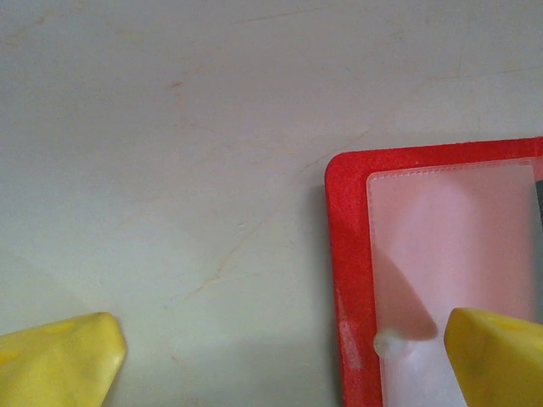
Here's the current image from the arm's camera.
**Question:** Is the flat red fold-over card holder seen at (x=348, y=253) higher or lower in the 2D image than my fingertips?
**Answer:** In the 2D image, the flat red fold-over card holder seen at (x=348, y=253) appears higher than the fingertips.

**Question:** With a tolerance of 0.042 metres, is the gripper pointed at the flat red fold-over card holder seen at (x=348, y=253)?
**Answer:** yes

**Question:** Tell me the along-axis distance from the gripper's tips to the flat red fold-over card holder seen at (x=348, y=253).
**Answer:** Looks like 0.6 centimetres.

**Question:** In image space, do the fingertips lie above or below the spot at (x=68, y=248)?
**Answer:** In the photo, the fingertips are below the spot at (x=68, y=248).

